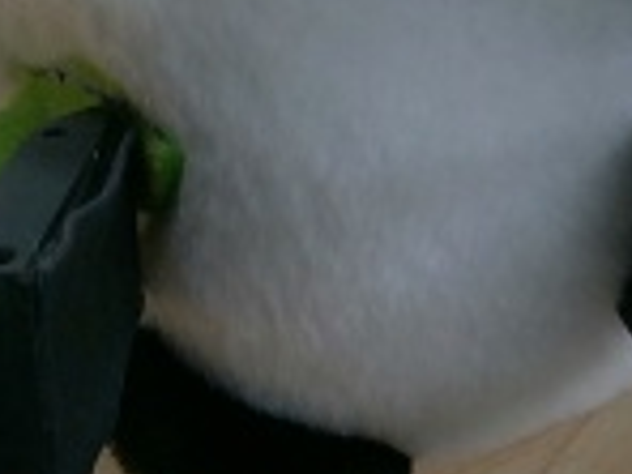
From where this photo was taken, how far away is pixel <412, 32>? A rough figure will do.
9 cm
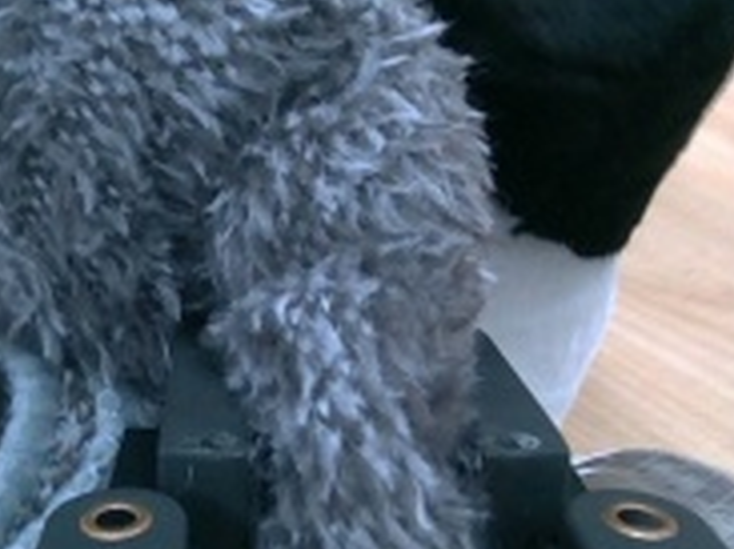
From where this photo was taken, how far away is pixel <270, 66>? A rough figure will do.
9 cm
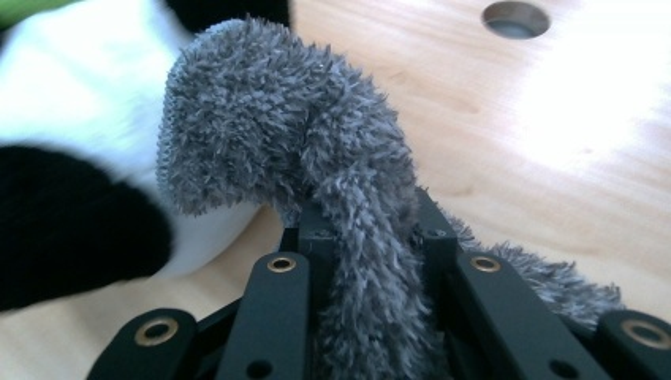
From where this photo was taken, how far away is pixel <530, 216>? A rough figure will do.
18 cm
